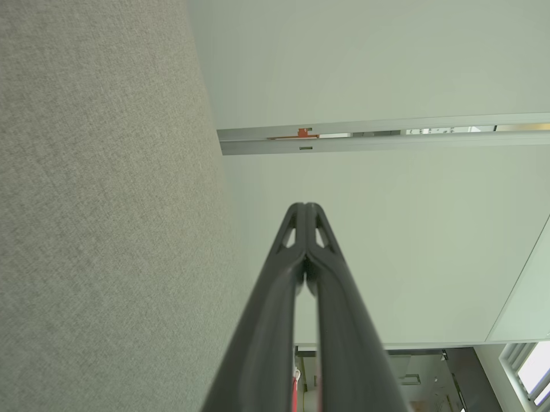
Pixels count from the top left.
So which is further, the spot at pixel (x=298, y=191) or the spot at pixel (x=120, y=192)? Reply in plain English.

It's the spot at pixel (x=298, y=191).

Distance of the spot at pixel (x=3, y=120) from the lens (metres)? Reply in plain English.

I'd estimate 0.138 m.

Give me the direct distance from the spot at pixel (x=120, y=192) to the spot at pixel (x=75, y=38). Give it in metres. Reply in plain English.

Estimated: 0.104 m.

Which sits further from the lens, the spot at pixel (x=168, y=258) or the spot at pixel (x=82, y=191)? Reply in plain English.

I think the spot at pixel (x=168, y=258).

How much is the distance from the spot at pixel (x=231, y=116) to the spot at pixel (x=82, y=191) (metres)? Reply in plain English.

About 0.588 m, straight-line.

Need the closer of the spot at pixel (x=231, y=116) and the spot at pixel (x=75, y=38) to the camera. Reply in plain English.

the spot at pixel (x=75, y=38)

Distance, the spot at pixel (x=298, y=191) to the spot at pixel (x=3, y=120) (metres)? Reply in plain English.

Close to 0.717 m.

